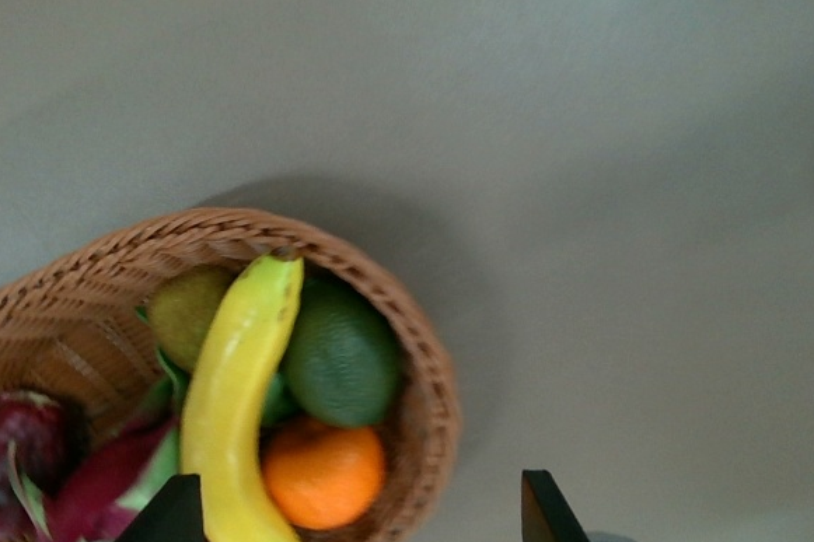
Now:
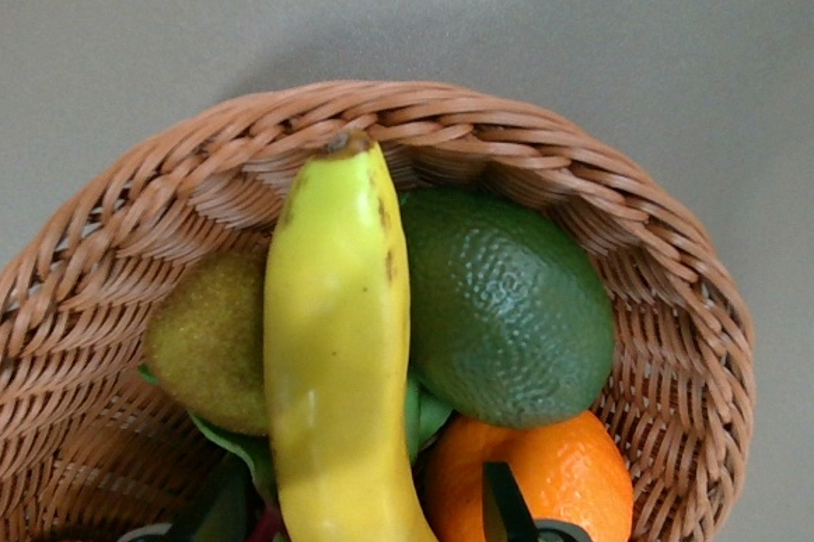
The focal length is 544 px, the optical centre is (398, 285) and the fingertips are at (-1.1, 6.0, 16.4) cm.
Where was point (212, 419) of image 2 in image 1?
[167, 352]
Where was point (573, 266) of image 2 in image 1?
[380, 350]
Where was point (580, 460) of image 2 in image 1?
[353, 455]
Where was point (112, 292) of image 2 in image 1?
[147, 265]
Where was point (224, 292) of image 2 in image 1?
[204, 289]
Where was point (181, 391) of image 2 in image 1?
[159, 330]
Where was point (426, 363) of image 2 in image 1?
[289, 368]
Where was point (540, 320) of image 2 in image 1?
[349, 369]
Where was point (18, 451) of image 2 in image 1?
[45, 326]
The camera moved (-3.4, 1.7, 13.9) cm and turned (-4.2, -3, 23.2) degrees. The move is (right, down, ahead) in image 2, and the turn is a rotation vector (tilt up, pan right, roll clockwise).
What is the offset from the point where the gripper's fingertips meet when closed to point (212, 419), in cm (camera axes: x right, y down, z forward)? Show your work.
In image 1: (167, 352)
Lens distortion: small
Without the rotation = (167, 352) rotated by (4.2, 3, -23.2) degrees = (237, 389)
Disparity in y = 389 − 419 = -30 px
Pixels from centre = 389 − 285 = 104 px
Depth = (focal length × move down − pixels from centre × move ahead) ÷ disparity = (544 × 1.7 − 104 × 13.9) ÷ (-30) = (924.8 − 1445.6) ÷ (-30) = -520.8 ÷ (-30) = 17.4 cm
Right of the camera = (x − centre x) × depth ÷ focal length = (212 − 398) × 17.4 ÷ 544 = -5.9 cm
Down from the camera = (y − centre y) × depth ÷ focal length = (419 − 285) × 17.4 ÷ 544 = 4.3 cm
Offset = (right, down, depth) − fingertips = (-5.9, 4.3, 17.4) − (-1.1, 6.0, 16.4) = (-4.8, -1.7, 1.0) cm
Would the fingertips close on that exact spot? maybe
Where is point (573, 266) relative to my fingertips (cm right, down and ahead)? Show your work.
In image 1: (380, 350)
Lens distortion: small
Without the rotation = (380, 350) rotated by (4.2, 3, -23.2) degrees = (427, 307)
Disparity in x = 427 − 573 = -146 px
Pixels from centre = 427 − 398 = 29 px
Depth = (focal length × move right − pixels from centre × move ahead) ÷ disparity = (544 × (-3.4) − 29 × 13.9) ÷ (-146) = (-1849.6 − 403.1) ÷ (-146) = -2252.7 ÷ (-146) = 15.4 cm
Right of the camera = (x − centre x) × depth ÷ focal length = (573 − 398) × 15.4 ÷ 544 = 5.0 cm
Down from the camera = (y − centre y) × depth ÷ focal length = (266 − 285) × 15.4 ÷ 544 = -0.5 cm
Offset = (right, down, depth) − fingertips = (5.0, -0.5, 15.4) − (-1.1, 6.0, 16.4) = (6.1, -6.5, -1.0) cm
Would the fingertips close on that exact spot? no
